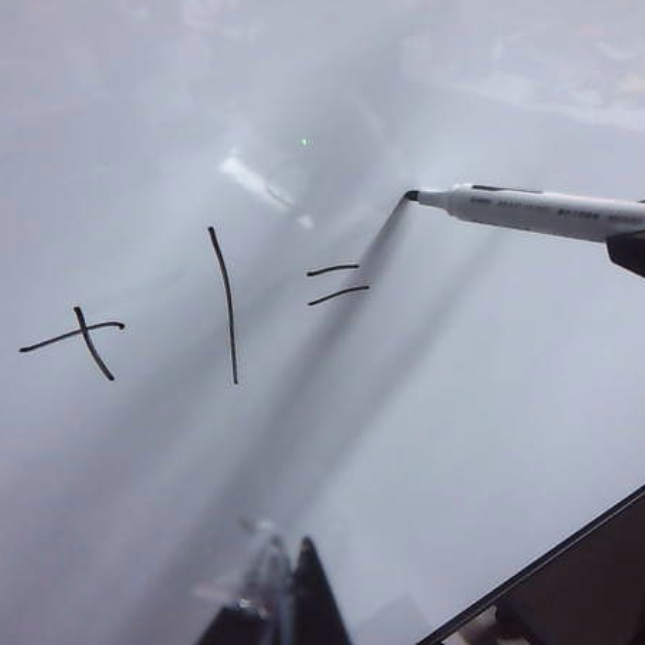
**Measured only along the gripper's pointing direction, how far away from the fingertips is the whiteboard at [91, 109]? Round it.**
14cm

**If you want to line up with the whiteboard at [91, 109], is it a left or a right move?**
Left

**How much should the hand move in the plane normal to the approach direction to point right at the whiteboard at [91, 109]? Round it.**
7cm left, 3cm up

